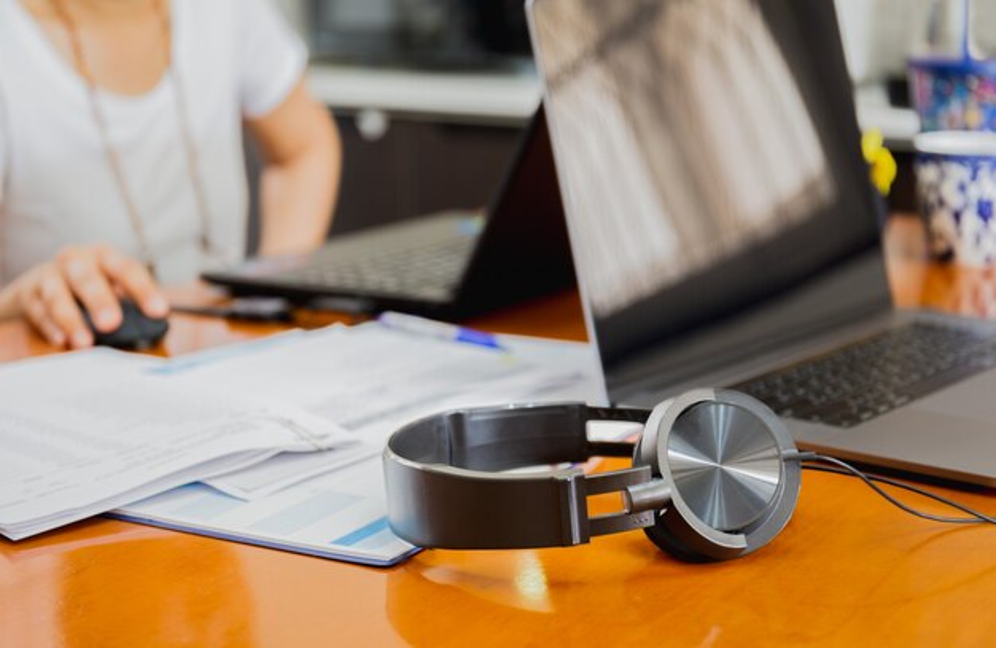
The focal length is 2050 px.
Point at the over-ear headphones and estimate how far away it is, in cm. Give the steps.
Location: (664, 491)
Endpoints: (387, 481), (797, 472)
Apparent size = √((797 − 387)² + (481 − 472)²) = 410 px
True size ≈ 21.6 cm
Depth = focal length × true size / apparent size = 2050 × 21.6 / 410 = 108.0 cm
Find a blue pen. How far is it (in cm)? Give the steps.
Location: (438, 330)
Endpoints: (379, 317), (503, 347)
Apparent size = √((503 − 379)² + (347 − 317)²) = 128 px
True size ≈ 9.2 cm
Depth = focal length × true size / apparent size = 2050 × 9.2 / 128 = 147.3 cm
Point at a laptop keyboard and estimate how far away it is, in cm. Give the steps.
Location: (392, 265)
Endpoints: (280, 276), (468, 257)
Apparent size = √((468 − 280)² + (276 − 257)²) = 189 px
True size ≈ 15.4 cm
Depth = focal length × true size / apparent size = 2050 × 15.4 / 189 = 167.0 cm
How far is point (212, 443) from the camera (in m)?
1.209
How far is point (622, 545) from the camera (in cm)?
110.5
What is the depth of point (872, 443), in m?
1.194
